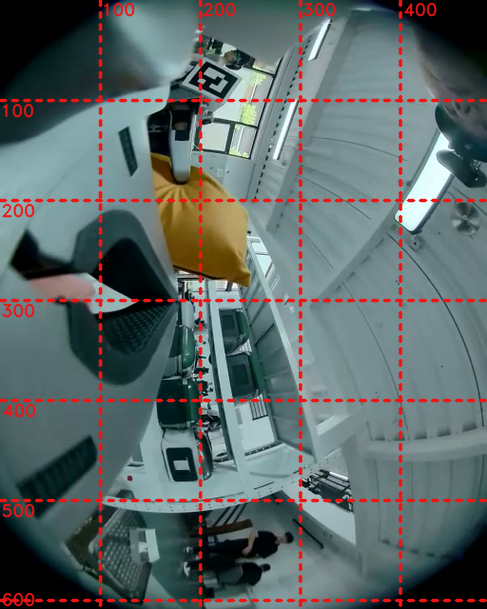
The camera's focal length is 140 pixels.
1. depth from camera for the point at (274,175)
2.62 m.
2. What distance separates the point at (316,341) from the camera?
1.59 m.
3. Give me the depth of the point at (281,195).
2.27 m.
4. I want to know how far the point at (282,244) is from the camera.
2.63 m.
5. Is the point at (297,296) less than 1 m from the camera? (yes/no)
No.
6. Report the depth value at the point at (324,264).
1.70 m.
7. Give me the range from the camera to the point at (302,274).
2.14 m.
